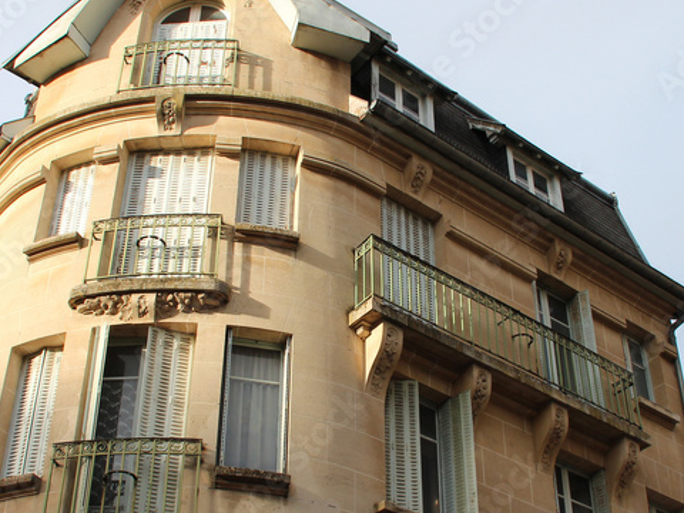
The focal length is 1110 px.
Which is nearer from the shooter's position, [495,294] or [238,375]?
[238,375]

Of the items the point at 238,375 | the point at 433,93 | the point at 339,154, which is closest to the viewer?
the point at 238,375

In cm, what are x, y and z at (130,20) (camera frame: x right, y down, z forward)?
(-315, -351, 1664)

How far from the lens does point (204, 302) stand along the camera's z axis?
1302cm

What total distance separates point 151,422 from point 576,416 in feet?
19.9

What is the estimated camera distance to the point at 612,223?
66.8 feet

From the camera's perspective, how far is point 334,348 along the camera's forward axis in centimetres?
1315

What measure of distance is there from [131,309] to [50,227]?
2405 millimetres

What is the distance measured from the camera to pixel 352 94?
1654 centimetres

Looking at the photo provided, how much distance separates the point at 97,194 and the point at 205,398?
3.60m

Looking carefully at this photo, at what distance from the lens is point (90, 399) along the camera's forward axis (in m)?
12.4

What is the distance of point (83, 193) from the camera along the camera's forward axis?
14.9 meters

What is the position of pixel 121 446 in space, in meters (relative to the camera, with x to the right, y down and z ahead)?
(-2.37, 2.05, 11.91)

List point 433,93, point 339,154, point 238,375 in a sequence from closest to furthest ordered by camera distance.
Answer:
point 238,375
point 339,154
point 433,93

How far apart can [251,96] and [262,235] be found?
7.46 feet

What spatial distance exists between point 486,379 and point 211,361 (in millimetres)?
3681

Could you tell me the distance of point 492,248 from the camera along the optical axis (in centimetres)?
1659

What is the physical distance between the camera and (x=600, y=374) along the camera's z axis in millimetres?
16432

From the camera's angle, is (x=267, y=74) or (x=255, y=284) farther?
(x=267, y=74)

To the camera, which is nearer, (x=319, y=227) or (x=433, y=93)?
(x=319, y=227)

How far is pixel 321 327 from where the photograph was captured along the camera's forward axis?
13.2 meters

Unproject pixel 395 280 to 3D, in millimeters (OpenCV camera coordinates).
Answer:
(685, 302, 14212)

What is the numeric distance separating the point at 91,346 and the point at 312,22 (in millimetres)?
6004
